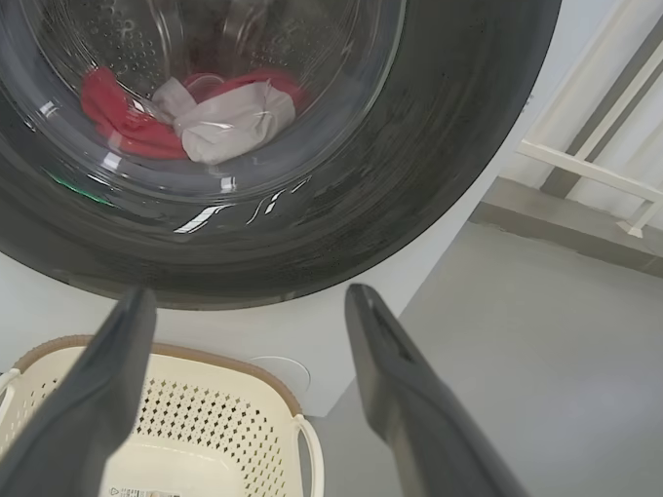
- What's the camera's distance to pixel (221,38) in inches?
= 18.6
- Which is closer: pixel (571,371), pixel (415,211)?
= pixel (415,211)
- Of pixel (588,376) and pixel (398,65), is the latter farther from the camera? Return a boolean.
= false
- Can you tell if pixel (412,36) is closer to the camera than pixel (259,206)? Return a boolean.
= true
